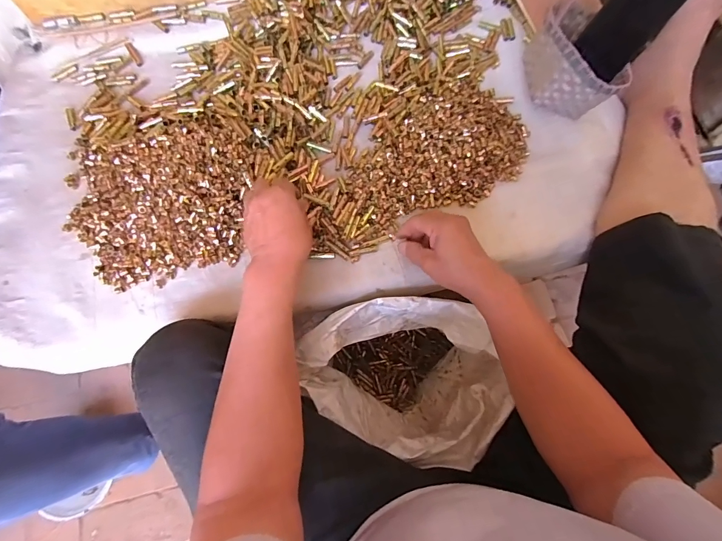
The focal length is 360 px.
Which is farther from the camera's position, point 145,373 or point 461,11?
point 461,11

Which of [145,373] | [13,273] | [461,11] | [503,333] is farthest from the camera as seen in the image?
[461,11]

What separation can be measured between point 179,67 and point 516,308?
656 millimetres

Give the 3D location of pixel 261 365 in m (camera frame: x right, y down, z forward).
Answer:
(-0.096, 0.091, 0.345)

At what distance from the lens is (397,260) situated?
51.0cm

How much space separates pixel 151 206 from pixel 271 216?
0.218m

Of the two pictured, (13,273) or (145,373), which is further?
(13,273)

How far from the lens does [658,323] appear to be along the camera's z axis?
15.87 inches

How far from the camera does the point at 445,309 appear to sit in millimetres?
497

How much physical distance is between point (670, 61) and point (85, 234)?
902 millimetres

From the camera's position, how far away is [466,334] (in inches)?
20.26

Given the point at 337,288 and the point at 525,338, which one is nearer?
the point at 525,338

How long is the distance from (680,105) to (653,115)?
31 mm

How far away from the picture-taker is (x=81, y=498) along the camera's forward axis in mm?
779

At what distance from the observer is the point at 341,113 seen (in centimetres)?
58.7

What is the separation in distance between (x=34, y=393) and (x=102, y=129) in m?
0.687

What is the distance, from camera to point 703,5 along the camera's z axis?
1.701 ft

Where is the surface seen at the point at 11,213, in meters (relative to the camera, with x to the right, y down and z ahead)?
(-0.509, -0.083, 0.523)

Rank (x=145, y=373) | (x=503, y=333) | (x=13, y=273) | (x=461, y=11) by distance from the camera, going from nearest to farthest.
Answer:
(x=145, y=373) < (x=503, y=333) < (x=13, y=273) < (x=461, y=11)

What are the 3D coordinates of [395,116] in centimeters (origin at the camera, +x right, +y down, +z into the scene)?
(5.5, -24.3, 56.8)

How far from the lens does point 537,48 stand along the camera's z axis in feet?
1.781

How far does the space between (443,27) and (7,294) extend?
794 mm

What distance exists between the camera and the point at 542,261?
1.755ft
